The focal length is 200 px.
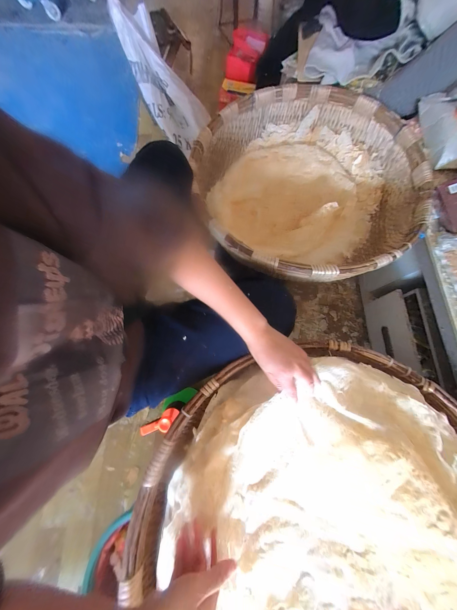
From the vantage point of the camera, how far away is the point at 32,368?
0.20 m

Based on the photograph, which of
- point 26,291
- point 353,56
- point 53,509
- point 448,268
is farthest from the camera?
point 53,509

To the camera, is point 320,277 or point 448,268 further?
point 448,268

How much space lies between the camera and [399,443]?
1.186 feet

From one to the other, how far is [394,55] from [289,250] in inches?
25.96

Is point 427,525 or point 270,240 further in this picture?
point 270,240

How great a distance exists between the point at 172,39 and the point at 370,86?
3.803 ft

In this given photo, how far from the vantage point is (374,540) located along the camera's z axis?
331mm

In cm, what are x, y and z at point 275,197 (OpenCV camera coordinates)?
(17.3, -39.4, 74.5)

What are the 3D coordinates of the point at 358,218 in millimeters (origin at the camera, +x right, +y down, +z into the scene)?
(436, -290, 679)

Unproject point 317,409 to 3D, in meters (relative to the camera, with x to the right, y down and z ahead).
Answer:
(0.164, 0.193, 0.374)

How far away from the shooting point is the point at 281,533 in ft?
1.08

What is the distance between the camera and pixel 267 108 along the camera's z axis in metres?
0.73

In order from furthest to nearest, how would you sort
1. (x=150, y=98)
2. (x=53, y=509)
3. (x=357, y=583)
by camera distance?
1. (x=150, y=98)
2. (x=53, y=509)
3. (x=357, y=583)

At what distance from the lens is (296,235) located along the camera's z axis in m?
0.63

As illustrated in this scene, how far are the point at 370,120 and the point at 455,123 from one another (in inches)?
8.71

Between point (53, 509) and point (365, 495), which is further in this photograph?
point (53, 509)

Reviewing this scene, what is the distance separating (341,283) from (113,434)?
115.1cm

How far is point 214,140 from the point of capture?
2.305 feet

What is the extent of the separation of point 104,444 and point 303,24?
5.423ft

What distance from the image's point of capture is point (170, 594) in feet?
0.84

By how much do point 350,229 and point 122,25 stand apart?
128.7cm

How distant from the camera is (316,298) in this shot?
0.95 metres
